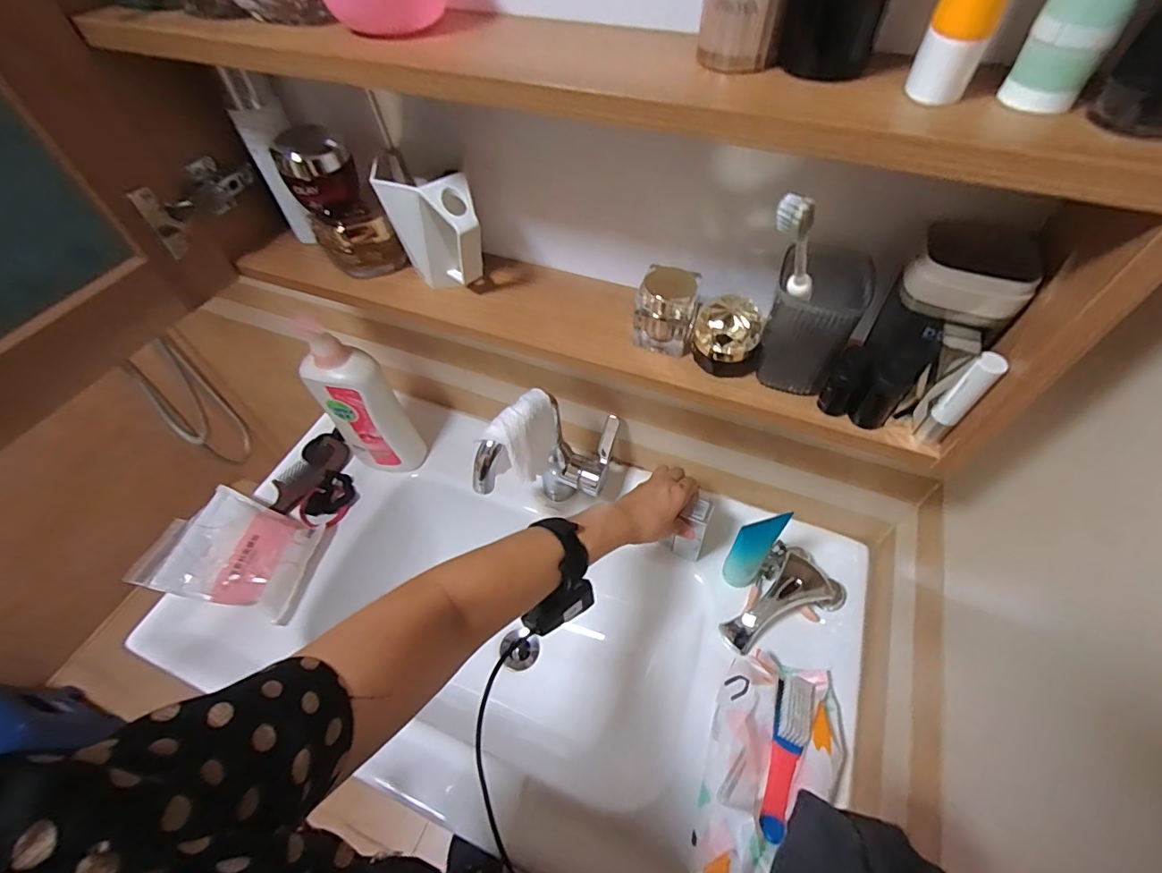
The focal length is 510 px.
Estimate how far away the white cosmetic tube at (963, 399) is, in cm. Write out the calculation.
Endpoints: (998, 353), (916, 439)
Actual size ~ 7.9 cm
Size in pixels = sqrt((998 - 916)**2 + (439 - 353)**2) = 119 px
Depth = focal length * actual size / size in pixels = 510 * 7.9 / 119 = 33.9 cm
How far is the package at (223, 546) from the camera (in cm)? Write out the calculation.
Endpoints: (139, 558), (288, 618)
Actual size ~ 20.7 cm
Size in pixels = sqrt((288 - 139)**2 + (618 - 558)**2) = 161 px
Depth = focal length * actual size / size in pixels = 510 * 20.7 / 161 = 65.6 cm
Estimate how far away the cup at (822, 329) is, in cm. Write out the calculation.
Endpoints: (838, 246), (799, 395)
Actual size ~ 11.1 cm
Size in pixels = sqrt((838 - 799)**2 + (395 - 246)**2) = 154 px
Depth = focal length * actual size / size in pixels = 510 * 11.1 / 154 = 36.8 cm
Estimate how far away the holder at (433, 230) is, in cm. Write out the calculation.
Endpoints: (380, 156), (448, 288)
Actual size ~ 12.8 cm
Size in pixels = sqrt((448 - 380)**2 + (288 - 156)**2) = 148 px
Depth = focal length * actual size / size in pixels = 510 * 12.8 / 148 = 44.1 cm
